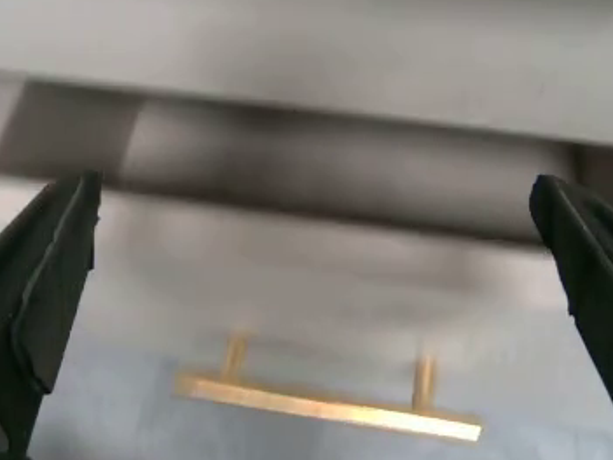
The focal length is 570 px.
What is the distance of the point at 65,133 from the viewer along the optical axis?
1.010ft

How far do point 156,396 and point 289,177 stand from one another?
431mm

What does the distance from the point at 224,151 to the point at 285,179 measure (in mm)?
48

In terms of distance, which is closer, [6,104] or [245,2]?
[245,2]

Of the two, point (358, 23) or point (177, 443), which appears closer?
point (358, 23)

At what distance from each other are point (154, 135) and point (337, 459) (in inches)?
18.22

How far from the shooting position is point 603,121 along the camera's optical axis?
0.698 ft

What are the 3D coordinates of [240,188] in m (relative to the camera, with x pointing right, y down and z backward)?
(-0.047, -0.029, -0.395)

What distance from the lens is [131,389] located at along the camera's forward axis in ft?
2.34

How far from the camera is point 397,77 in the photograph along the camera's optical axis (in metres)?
0.20

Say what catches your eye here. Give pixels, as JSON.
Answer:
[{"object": "handle", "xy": [330, 404]}]

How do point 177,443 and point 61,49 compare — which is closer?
point 61,49

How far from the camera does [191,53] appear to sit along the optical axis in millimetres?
201

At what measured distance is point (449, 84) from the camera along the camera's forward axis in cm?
20.4

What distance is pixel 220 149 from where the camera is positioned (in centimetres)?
40.4

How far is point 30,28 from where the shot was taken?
19.9cm

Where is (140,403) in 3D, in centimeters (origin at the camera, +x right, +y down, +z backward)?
(-20.6, 21.3, -70.8)
